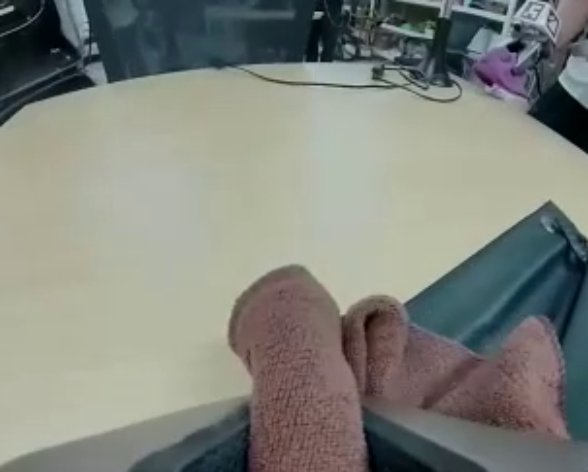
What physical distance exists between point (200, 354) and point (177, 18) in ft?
2.300

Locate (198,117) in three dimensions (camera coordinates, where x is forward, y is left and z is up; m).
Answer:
(0.363, 0.124, 0.156)

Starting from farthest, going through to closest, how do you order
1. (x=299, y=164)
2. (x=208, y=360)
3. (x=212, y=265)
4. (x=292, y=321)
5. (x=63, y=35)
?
(x=63, y=35) → (x=299, y=164) → (x=212, y=265) → (x=208, y=360) → (x=292, y=321)

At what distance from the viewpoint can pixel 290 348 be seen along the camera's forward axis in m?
0.093

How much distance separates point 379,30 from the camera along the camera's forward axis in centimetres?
397.0

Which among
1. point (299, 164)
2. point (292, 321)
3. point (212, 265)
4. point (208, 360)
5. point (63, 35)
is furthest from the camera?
point (63, 35)

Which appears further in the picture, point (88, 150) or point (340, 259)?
point (88, 150)

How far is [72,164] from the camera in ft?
0.934

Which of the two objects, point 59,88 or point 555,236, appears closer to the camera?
point 555,236

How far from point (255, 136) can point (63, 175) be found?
8.46 inches

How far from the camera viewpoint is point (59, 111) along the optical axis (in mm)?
424

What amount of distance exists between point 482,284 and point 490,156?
240 millimetres

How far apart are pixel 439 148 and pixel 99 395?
1.251 ft

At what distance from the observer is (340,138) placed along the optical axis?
32.0 centimetres

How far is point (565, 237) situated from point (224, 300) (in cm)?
26.5

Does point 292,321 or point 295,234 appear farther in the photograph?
point 295,234

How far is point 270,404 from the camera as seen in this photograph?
0.079 metres

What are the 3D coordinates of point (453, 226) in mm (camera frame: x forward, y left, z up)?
(218, -127, 9)

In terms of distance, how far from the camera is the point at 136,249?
19.4cm

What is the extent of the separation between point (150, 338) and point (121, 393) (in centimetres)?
3.3

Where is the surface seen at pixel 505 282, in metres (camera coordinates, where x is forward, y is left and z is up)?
(0.161, -0.135, -0.029)

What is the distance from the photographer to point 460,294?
0.158 meters

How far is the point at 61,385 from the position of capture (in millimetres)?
122
